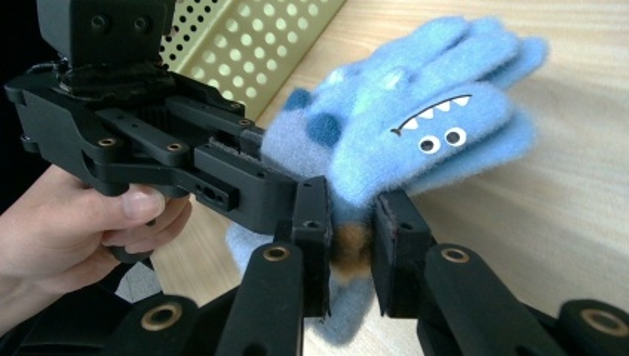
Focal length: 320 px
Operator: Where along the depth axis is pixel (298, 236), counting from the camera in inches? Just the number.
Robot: 2.8
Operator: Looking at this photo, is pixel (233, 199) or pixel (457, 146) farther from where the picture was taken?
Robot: pixel (233, 199)
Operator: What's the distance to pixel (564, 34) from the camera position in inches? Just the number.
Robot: 6.3
